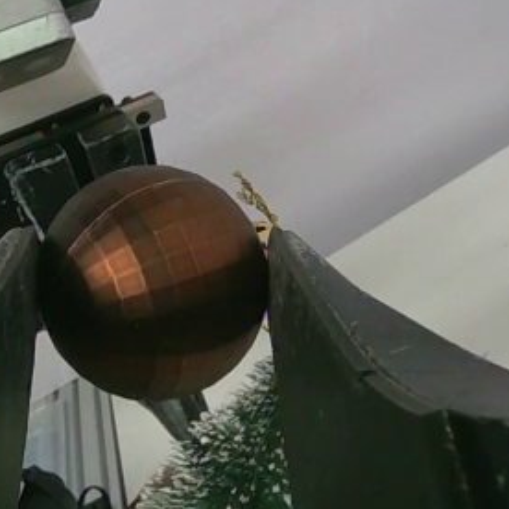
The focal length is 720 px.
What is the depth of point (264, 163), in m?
0.848
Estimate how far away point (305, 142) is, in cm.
84.6
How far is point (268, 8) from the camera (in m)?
0.780
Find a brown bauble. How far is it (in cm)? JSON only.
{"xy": [150, 264], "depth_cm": 13.3}
